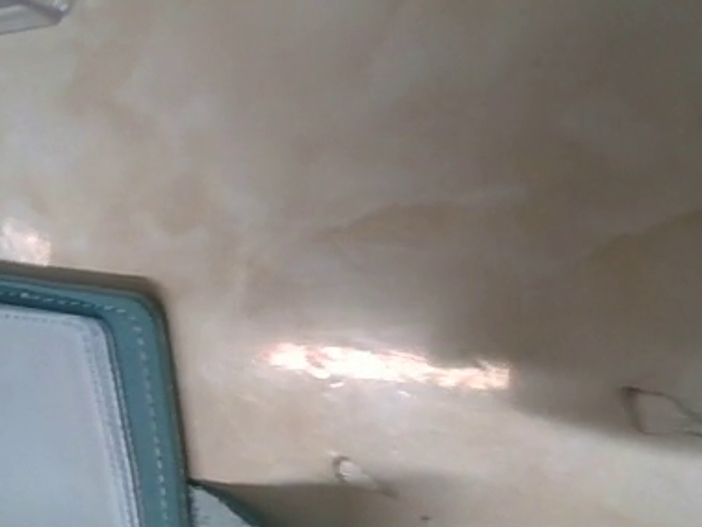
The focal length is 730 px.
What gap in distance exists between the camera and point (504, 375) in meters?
0.110

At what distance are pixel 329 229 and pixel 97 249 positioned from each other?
4.6 centimetres

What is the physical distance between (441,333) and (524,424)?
0.019m

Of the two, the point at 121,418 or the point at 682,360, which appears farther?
the point at 121,418

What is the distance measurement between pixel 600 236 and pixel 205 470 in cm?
8.7

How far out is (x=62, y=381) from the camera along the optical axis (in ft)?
0.442

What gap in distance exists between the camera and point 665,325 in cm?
9.9

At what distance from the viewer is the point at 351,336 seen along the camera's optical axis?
0.386 feet

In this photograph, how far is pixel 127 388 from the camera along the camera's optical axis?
0.134 m

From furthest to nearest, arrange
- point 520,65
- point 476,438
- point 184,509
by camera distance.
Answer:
point 184,509 > point 476,438 > point 520,65

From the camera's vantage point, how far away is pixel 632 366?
4.02 inches

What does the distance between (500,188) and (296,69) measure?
3.3 centimetres

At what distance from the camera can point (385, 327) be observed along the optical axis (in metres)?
0.115

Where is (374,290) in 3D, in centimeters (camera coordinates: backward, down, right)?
(-11.3, 0.4, 0.4)

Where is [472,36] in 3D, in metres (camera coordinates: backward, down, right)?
(-0.096, -0.029, 0.015)

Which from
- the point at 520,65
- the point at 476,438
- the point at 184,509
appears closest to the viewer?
the point at 520,65

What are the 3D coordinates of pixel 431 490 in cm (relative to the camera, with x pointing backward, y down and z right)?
(-12.2, 3.9, 1.4)

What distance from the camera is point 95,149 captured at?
12.4 cm

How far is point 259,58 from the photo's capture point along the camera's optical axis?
10.8 cm

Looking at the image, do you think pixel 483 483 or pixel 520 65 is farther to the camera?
pixel 483 483

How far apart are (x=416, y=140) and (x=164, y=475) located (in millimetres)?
81
